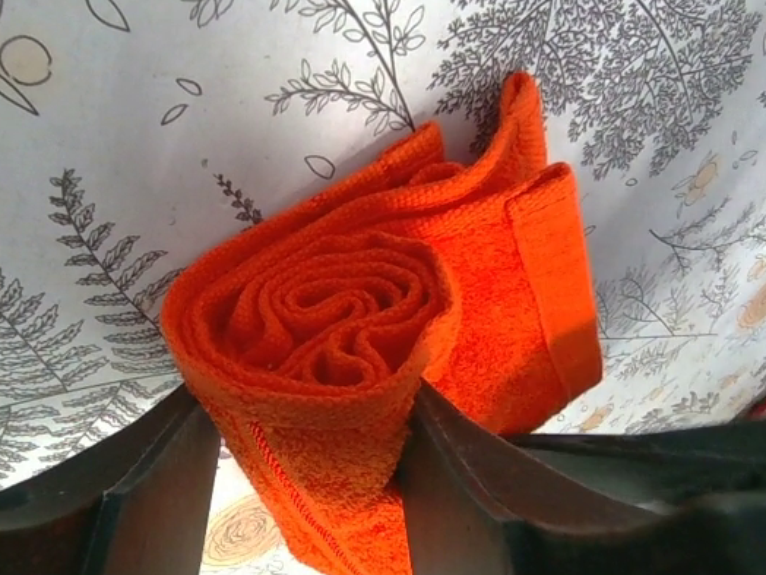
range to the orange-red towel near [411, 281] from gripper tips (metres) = 0.039
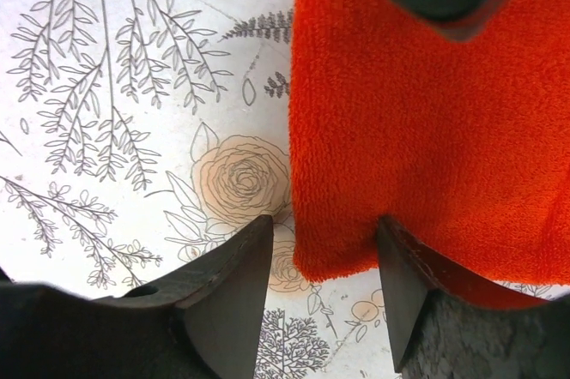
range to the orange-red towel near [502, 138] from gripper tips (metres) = 0.072
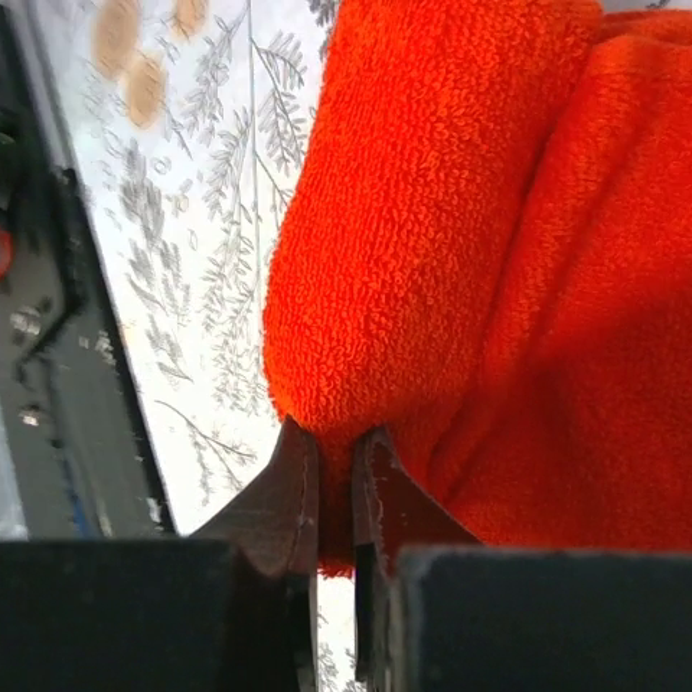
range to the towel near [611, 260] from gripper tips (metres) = 0.070
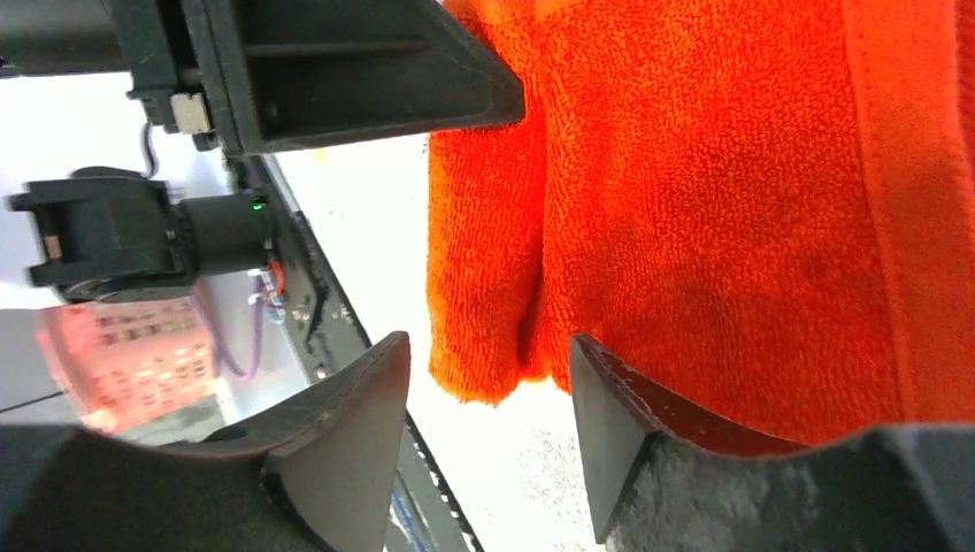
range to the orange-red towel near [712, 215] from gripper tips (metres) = 0.070
